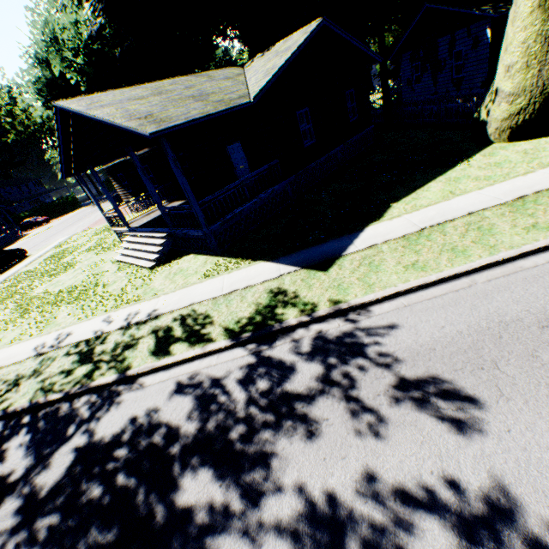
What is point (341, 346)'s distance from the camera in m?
5.05

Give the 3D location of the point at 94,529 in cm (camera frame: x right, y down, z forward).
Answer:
(-245, 347, 374)

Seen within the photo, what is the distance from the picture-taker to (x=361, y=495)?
10.3 feet

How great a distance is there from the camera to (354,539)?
2861 millimetres

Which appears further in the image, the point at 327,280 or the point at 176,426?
the point at 327,280

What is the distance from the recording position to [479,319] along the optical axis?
4.61 m

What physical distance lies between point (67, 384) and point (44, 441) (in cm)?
136

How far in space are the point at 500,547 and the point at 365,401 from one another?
181 centimetres

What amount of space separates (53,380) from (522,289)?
1037cm

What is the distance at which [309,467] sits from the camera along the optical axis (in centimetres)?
355

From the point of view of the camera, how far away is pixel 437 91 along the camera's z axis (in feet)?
68.3

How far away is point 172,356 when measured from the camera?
6.16 m

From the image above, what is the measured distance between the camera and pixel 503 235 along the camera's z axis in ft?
19.9

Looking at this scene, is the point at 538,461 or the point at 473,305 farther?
the point at 473,305

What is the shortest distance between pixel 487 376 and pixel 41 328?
1307 cm

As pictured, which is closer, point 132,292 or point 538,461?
point 538,461

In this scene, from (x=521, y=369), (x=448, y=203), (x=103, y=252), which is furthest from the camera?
(x=103, y=252)

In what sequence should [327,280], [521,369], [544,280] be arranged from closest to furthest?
[521,369]
[544,280]
[327,280]

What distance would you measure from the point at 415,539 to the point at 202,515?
2461mm

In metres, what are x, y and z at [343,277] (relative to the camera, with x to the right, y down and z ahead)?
(1.67, 0.07, 6.64)

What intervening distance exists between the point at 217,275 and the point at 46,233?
37.8 metres

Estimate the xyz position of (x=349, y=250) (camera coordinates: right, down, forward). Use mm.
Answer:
(2081, -654, 7609)

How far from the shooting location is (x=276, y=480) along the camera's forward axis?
11.6 ft
